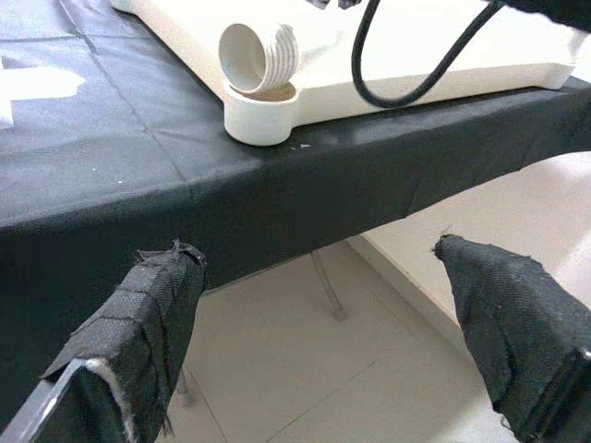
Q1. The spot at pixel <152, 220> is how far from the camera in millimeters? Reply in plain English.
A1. It's about 229 mm away.

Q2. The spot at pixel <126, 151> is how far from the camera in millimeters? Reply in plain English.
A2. It's about 243 mm away.

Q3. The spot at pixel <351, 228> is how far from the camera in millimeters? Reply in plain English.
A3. It's about 371 mm away.

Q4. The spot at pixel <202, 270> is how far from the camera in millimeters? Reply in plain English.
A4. It's about 100 mm away.

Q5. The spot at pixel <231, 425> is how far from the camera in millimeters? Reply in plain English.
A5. It's about 778 mm away.

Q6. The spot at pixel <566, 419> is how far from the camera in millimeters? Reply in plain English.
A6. It's about 65 mm away.

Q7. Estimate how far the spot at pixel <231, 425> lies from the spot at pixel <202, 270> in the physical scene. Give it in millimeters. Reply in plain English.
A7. Straight line: 802 mm.

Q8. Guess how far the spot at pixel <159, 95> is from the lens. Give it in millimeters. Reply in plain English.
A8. I'd estimate 303 mm.

